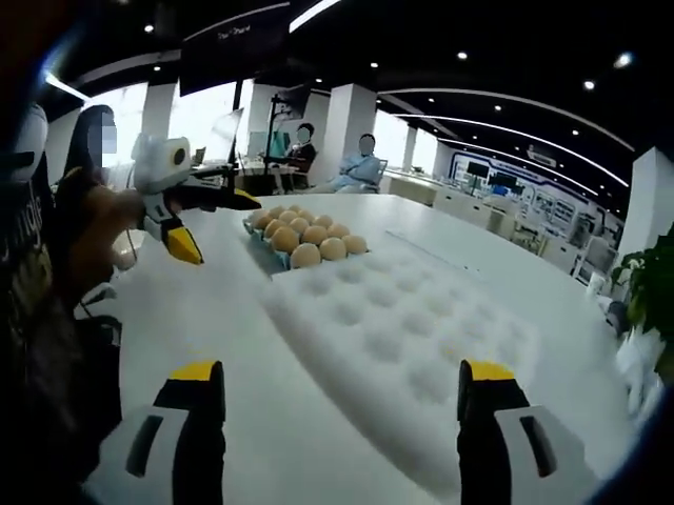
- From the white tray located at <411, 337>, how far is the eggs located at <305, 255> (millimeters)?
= 166
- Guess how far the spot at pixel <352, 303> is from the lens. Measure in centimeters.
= 23.2
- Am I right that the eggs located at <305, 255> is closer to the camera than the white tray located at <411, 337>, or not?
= No
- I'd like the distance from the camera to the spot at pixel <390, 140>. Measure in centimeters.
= 573.4
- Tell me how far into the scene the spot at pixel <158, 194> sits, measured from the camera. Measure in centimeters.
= 20.7
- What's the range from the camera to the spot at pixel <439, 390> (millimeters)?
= 139
